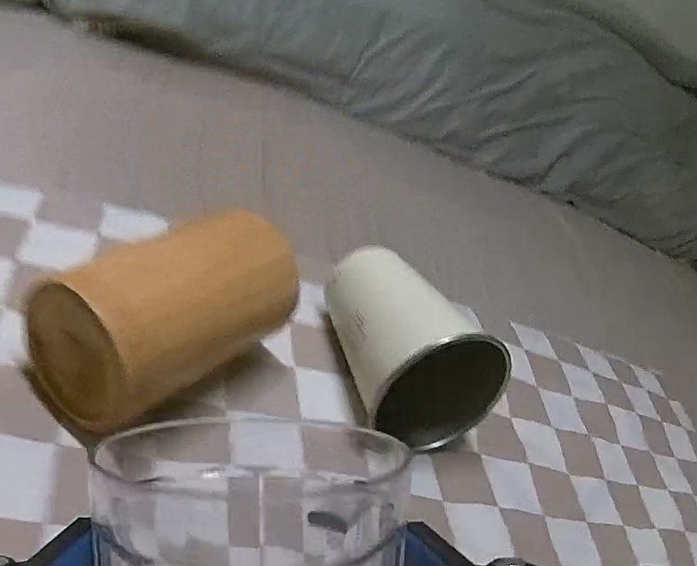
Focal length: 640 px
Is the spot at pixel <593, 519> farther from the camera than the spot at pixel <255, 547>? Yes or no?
Yes.
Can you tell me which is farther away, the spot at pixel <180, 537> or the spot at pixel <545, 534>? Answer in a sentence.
The spot at pixel <545, 534> is further away.
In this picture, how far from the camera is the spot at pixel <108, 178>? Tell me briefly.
Maybe 54.1 centimeters.
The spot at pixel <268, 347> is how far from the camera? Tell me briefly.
Looks like 35.6 centimeters.
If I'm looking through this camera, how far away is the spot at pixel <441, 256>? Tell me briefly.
Roughly 73.4 centimeters from the viewpoint.
